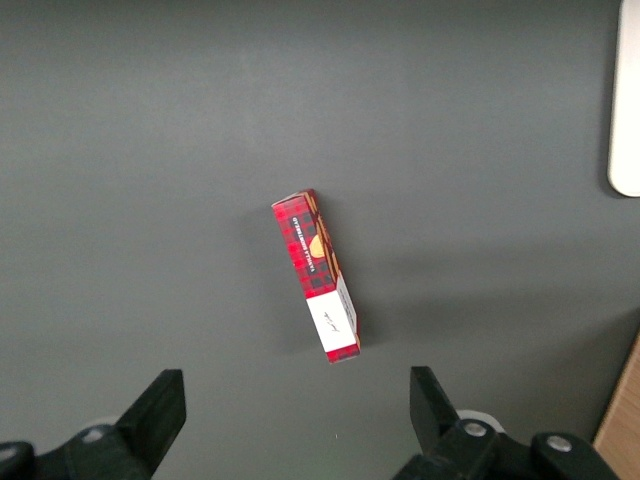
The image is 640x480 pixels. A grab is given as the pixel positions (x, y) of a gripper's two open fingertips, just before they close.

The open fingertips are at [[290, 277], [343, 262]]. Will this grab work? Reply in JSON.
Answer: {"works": true}

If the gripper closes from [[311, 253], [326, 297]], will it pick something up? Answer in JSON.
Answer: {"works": false, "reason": "too_narrow"}

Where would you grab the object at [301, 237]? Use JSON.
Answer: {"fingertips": [[297, 283], [341, 268]]}

